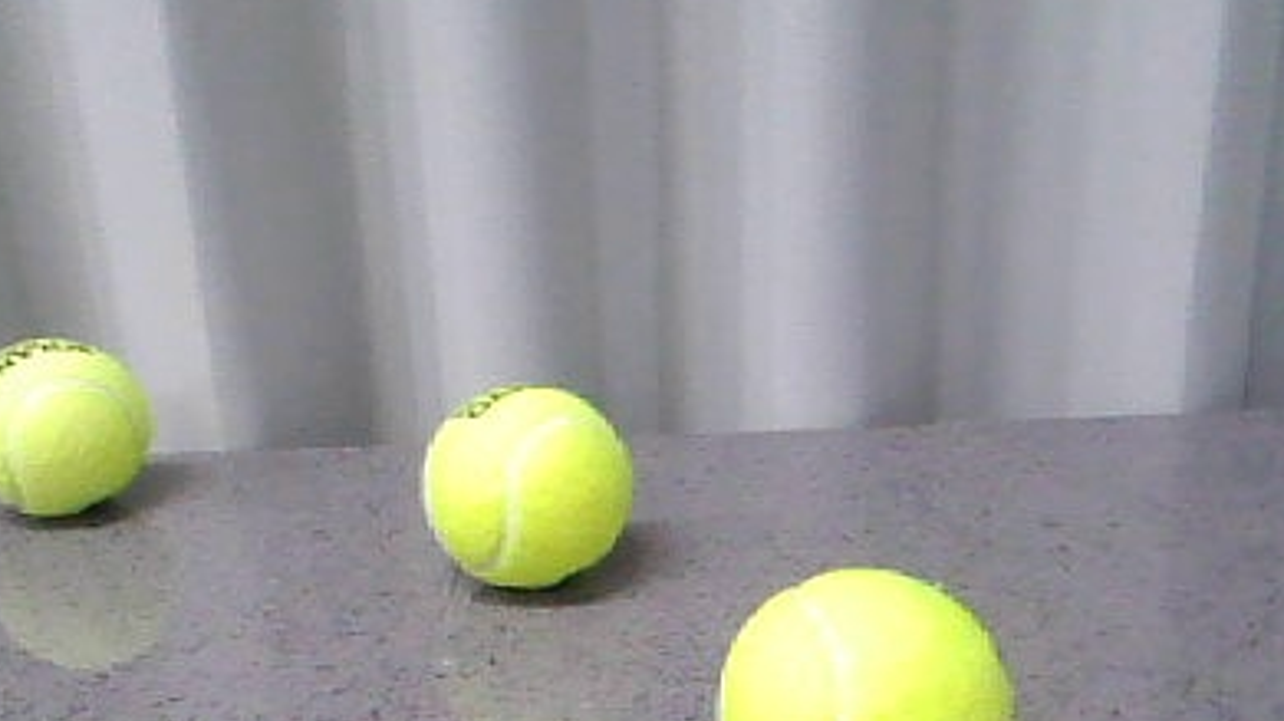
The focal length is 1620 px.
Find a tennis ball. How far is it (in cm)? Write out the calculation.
Position in the image: (860, 683)
Opposite edges: (719, 714), (1012, 714)
Apparent size = 1012 - 719 = 293 px
Actual size ≈ 6.5 cm
Depth = focal length * actual size / apparent size = 1620 * 6.5 / 293 = 35.9 cm
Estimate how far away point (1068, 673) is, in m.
0.46
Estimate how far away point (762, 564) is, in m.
0.54
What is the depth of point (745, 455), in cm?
63.9
